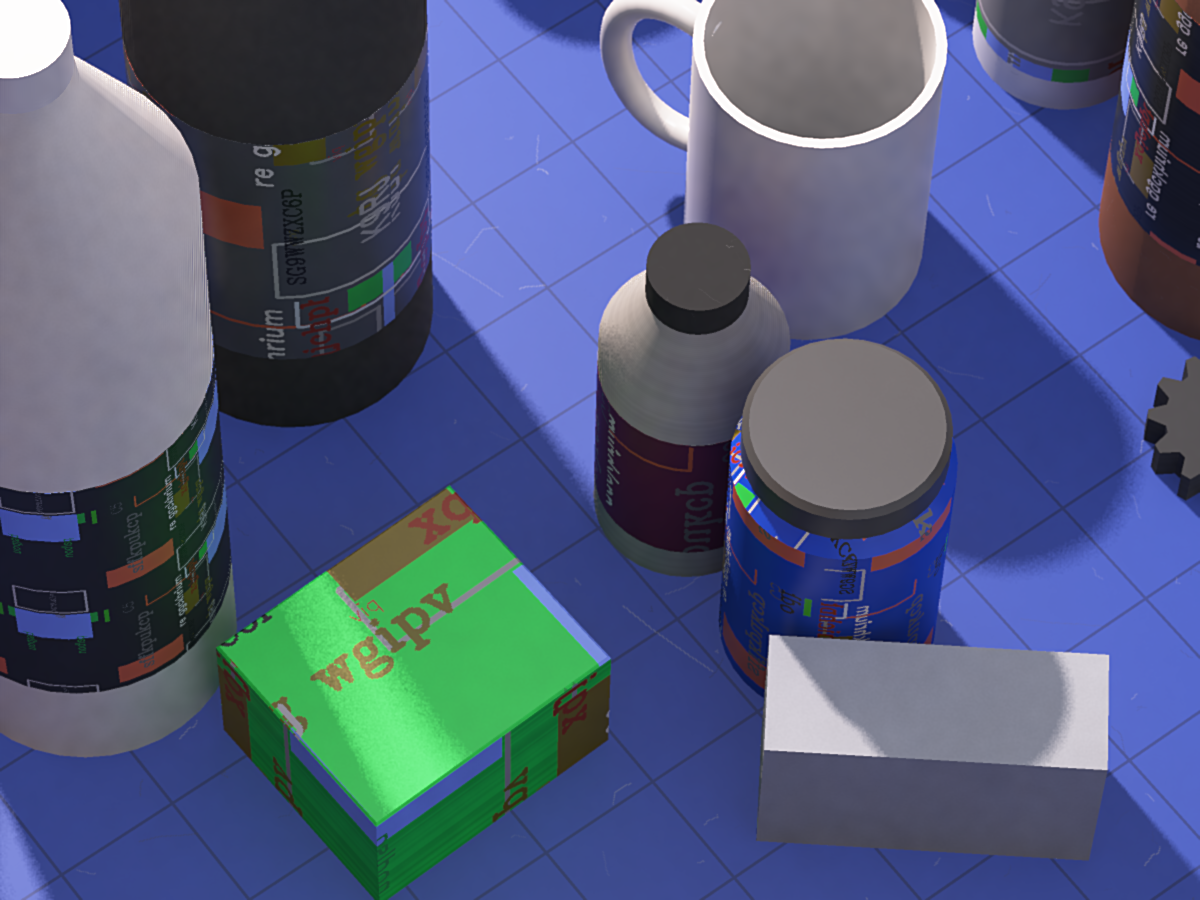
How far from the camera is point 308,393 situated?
1.653 m

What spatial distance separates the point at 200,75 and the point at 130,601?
15.1cm

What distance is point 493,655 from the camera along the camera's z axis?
157.0cm

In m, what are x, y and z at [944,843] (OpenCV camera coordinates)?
(0.101, 0.116, 1.593)

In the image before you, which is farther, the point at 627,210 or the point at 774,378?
the point at 627,210

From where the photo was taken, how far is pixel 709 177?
1.642m

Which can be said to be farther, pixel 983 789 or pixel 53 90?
pixel 983 789

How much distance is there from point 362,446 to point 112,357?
0.246 meters

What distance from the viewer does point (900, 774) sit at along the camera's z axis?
5.109ft

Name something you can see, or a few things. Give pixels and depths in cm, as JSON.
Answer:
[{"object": "jar", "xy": [836, 503], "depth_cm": 151.8}, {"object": "box", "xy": [414, 693], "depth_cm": 156.3}]

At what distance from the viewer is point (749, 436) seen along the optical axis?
152.9 centimetres

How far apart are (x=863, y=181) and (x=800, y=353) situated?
9.3cm

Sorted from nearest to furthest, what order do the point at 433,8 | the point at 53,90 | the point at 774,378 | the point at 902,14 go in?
the point at 53,90, the point at 774,378, the point at 902,14, the point at 433,8

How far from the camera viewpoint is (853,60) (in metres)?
1.680

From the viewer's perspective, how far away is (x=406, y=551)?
1587 mm

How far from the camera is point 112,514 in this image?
149.3cm

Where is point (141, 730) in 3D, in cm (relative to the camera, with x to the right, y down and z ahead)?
(-13.6, 8.3, 160.3)

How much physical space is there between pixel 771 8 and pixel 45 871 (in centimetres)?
34.3
